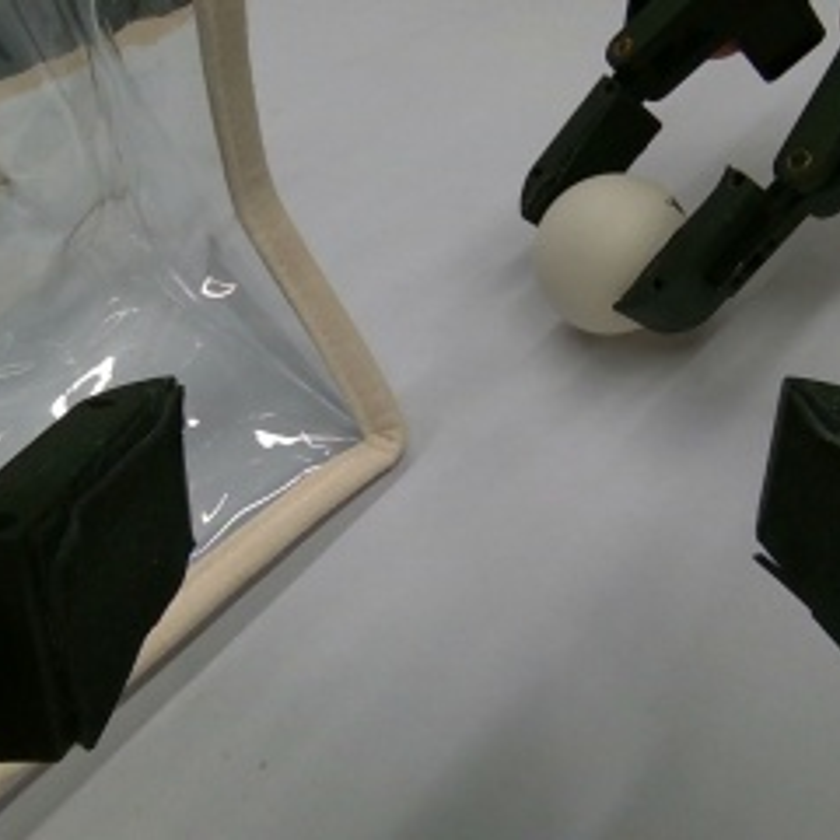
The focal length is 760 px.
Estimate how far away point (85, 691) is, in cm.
7.4
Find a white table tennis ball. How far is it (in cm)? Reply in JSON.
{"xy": [610, 218], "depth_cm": 18.4}
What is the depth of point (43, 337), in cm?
23.9
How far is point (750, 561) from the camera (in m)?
0.16
